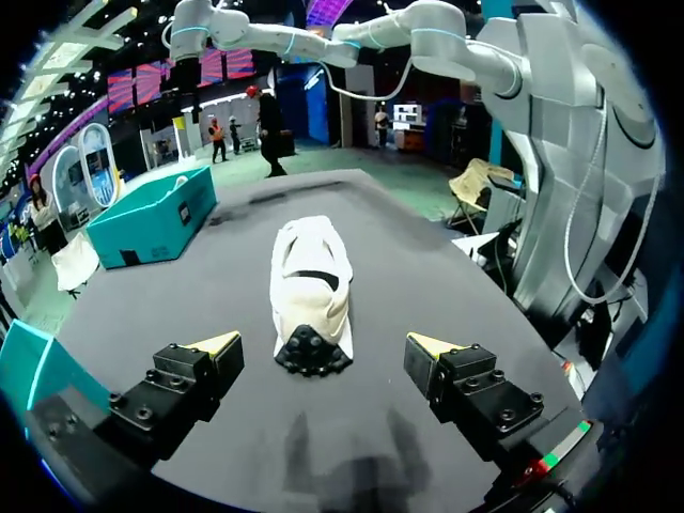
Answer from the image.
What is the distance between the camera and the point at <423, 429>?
about 16.8 centimeters
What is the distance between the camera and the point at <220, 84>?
about 449.6 centimeters
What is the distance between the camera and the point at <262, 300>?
about 33.4 centimeters
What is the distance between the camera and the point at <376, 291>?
about 34.6 centimeters
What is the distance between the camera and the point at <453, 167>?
about 423.4 centimeters
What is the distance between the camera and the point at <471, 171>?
about 188.3 centimeters
